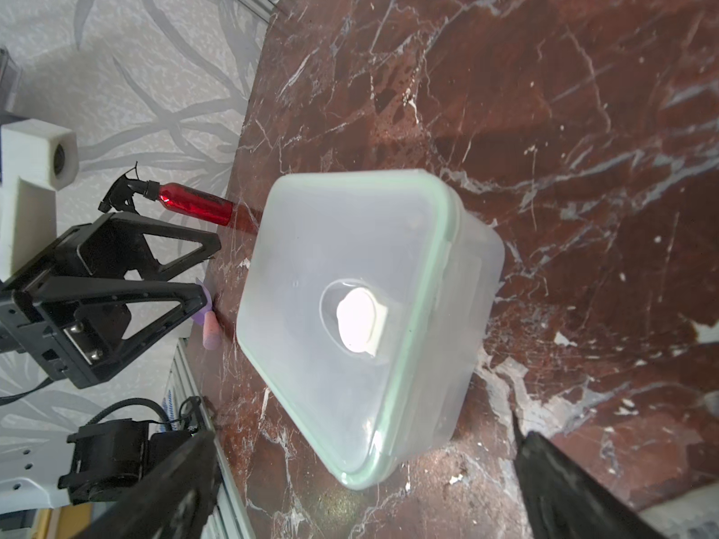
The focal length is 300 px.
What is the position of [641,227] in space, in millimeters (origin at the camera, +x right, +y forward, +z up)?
(124, 131, 17)

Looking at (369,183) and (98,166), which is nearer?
(369,183)

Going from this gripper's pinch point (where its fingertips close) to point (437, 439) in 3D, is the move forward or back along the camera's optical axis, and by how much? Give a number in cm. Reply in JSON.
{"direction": "forward", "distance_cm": 6.6}

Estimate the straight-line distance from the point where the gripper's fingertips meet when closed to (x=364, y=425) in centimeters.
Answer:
3.8

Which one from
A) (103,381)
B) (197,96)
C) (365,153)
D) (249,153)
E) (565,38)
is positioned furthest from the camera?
(197,96)

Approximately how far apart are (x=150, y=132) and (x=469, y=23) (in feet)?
2.13

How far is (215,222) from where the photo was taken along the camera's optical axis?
59.4 cm

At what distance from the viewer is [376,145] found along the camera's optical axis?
0.28 m

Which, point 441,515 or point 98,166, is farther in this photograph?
point 98,166

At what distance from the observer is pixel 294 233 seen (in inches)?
8.45

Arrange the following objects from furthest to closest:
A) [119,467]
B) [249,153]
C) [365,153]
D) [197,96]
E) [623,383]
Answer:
[197,96] > [249,153] > [119,467] > [365,153] > [623,383]

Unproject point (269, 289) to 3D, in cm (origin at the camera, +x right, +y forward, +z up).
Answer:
(-6.7, 22.8, -1.4)

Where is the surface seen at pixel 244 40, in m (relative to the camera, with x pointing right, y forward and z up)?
(-0.257, 0.686, 0.479)

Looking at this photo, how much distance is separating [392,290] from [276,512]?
289 millimetres

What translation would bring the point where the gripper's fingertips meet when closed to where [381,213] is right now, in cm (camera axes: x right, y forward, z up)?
(0.9, 5.6, 7.7)

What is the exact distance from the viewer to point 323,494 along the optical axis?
25.4cm

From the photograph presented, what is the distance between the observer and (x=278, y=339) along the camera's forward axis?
0.670ft

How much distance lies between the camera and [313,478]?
268 mm

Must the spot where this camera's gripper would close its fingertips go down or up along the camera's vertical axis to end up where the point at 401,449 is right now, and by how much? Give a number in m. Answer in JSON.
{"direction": "down", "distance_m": 0.020}

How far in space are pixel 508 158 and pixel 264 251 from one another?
0.19 meters

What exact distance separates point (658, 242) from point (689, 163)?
0.105 feet

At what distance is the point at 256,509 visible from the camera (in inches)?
12.95

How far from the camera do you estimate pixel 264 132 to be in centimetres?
53.5

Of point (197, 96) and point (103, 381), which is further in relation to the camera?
point (197, 96)

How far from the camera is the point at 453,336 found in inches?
5.53

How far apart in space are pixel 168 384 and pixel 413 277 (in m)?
0.79

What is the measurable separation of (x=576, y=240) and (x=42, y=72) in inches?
31.56
